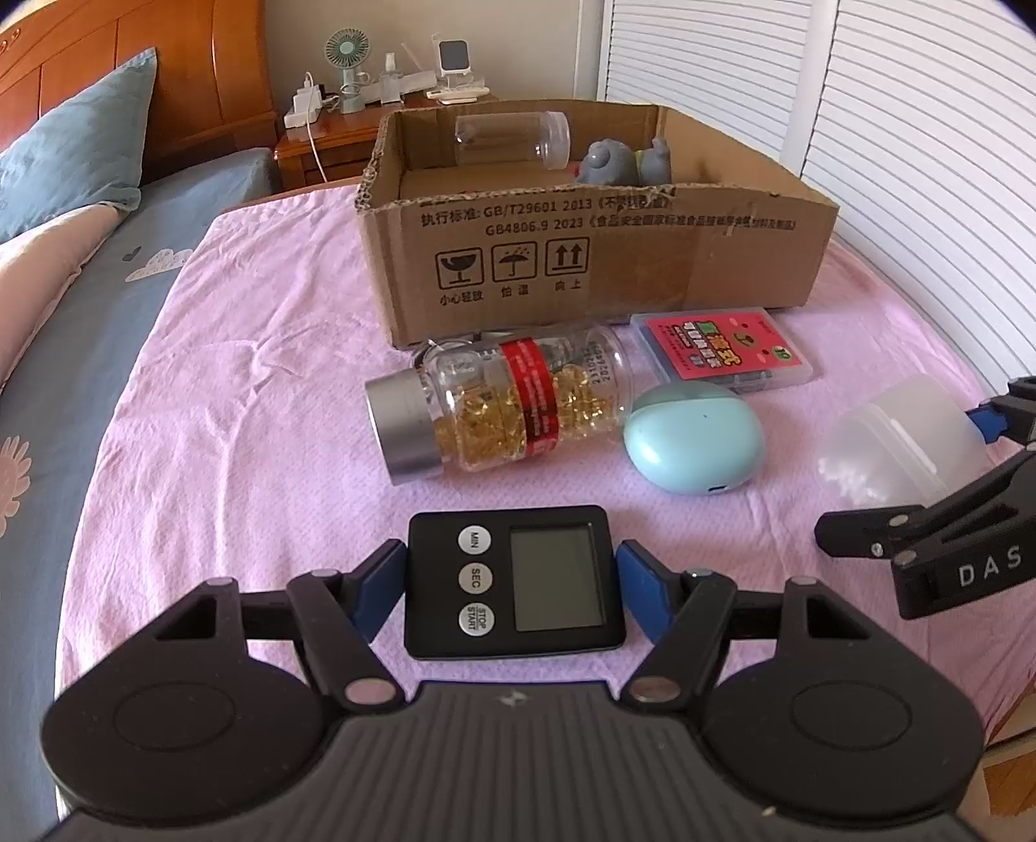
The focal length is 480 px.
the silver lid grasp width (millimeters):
19
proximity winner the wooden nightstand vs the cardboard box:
cardboard box
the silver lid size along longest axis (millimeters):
36
